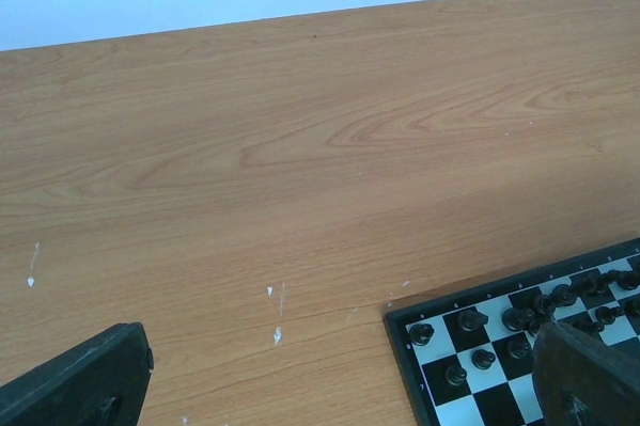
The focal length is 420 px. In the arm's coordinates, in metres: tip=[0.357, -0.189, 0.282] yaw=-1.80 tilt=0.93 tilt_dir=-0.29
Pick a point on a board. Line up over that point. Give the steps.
Board: pixel (489, 414)
Where the gripper would land: (313, 401)
Gap right in the picture ≈ 0.136 m
Gap up in the picture ≈ -0.010 m
Picture right, in the arm's axes = (cos(yaw), sin(yaw)) = (cos(-1.80), sin(-1.80)) = (-0.227, -0.974)
Picture up, in the arm's axes = (-sin(yaw), cos(yaw)) = (0.974, -0.227)
Move = gap right · picture right + gap up · picture up = 0.136 · (-0.227, -0.974) + (-0.010) · (0.974, -0.227) = (-0.041, -0.130) m
Target = tip + move = (0.357, -0.189) + (-0.041, -0.130) = (0.316, -0.319) m
Distance to move = √((-0.041)² + (-0.130)²) = 0.136 m
Lined up already (within 0.02 m)? 0.136 ≥ 0.02, so no
